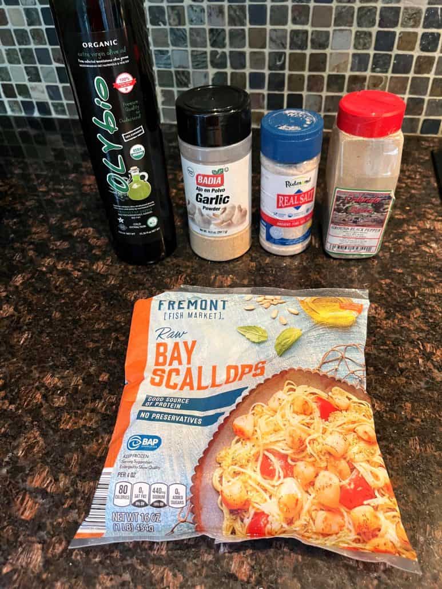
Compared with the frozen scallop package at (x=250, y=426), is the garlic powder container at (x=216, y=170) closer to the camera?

No

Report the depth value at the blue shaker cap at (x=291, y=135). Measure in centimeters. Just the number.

62.0

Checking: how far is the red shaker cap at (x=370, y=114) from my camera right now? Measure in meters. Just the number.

0.615

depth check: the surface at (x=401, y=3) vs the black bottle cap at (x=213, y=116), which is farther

surface at (x=401, y=3)

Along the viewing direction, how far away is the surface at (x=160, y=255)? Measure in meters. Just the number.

0.714

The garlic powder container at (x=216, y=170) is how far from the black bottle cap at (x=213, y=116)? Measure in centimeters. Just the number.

5.4

